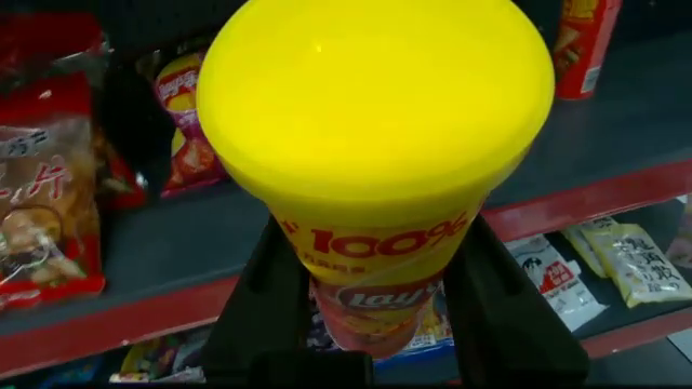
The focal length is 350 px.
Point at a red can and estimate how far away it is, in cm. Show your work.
Location: (589, 15)
Edges: (556, 42), (605, 52)
Size in the image = √((605 - 556)² + (52 - 42)²) = 50 px
Real size ≈ 6.3 cm
Depth = focal length · real size / size in the image = 350 · 6.3 / 50 = 44.1 cm
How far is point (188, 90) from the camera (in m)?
0.421
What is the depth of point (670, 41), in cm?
59.5
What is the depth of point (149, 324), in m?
0.332
